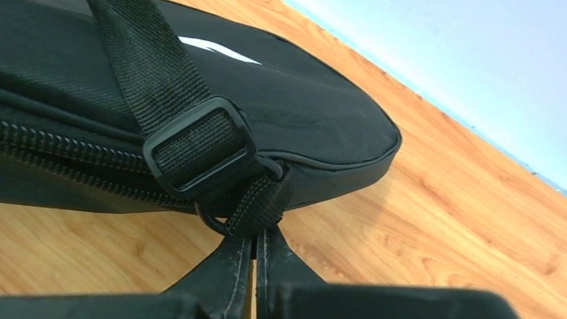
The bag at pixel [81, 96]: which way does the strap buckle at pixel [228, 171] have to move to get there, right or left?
left
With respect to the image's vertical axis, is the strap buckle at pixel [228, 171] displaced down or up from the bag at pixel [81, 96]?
down
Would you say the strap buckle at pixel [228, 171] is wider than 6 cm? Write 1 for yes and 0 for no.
0
